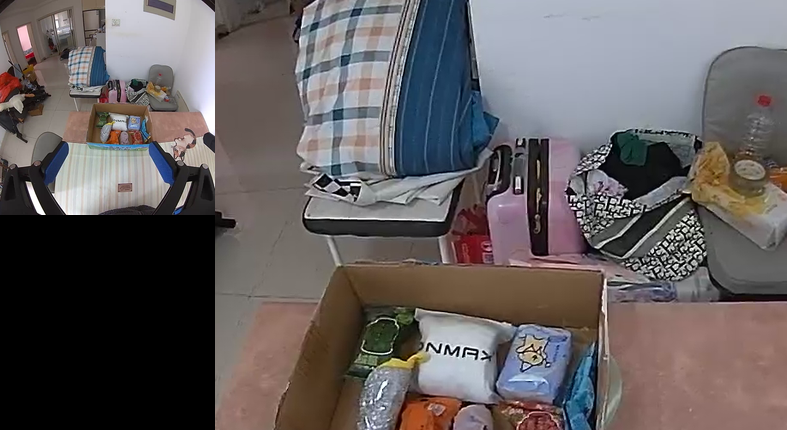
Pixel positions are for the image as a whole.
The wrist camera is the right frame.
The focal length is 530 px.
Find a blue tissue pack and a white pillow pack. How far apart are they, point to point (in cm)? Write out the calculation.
Blue tissue pack: at (533, 360), depth ≈ 61.0 cm
White pillow pack: at (458, 360), depth ≈ 59.6 cm
Gap across the image ≈ 8.6 cm
Depth gap = 61.0 − 59.6 = 1.4 cm
Total distance = √(gap across the image² + depth gap²) = √(8.6² + 1.4²) = 8.7 cm
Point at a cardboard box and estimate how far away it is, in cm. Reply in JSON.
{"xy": [308, 359], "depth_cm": 55.1}
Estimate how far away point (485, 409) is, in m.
0.58
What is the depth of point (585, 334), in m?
0.67
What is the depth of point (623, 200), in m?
1.27
